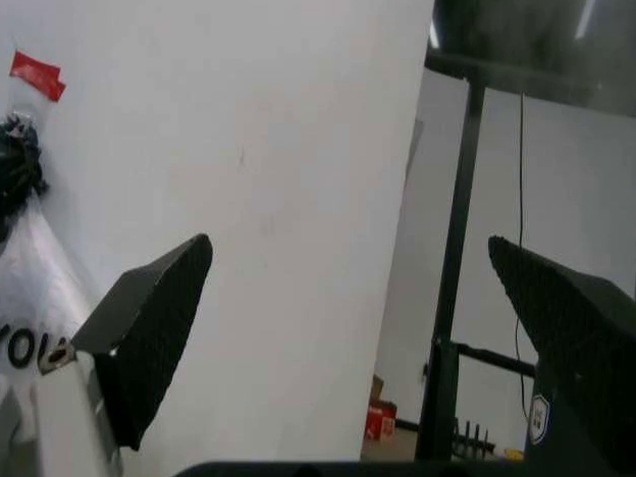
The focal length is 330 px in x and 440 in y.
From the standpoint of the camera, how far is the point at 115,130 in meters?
0.42

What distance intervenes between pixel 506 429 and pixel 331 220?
255.5 centimetres

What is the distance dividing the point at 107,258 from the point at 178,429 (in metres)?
0.19

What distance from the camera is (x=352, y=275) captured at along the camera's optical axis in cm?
48.9

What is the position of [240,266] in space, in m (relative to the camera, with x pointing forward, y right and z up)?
(0.449, -0.106, -0.029)

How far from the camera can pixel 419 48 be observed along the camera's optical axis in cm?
54.0

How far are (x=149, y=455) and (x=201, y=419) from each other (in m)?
0.07

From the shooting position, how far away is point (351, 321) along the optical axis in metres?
0.48

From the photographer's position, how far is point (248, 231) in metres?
0.46

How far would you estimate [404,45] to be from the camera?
1.753ft

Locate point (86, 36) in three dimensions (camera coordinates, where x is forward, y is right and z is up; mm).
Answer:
(422, -302, 198)

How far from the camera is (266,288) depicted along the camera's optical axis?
17.95 inches

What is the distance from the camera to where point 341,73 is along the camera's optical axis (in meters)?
0.51

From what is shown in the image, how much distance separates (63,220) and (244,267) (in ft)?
0.74

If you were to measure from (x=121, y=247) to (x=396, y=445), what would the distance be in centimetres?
212.9

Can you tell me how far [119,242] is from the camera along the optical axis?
41.5 centimetres

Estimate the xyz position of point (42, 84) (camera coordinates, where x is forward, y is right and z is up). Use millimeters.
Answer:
(406, -346, 145)

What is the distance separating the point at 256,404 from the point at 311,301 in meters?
0.13
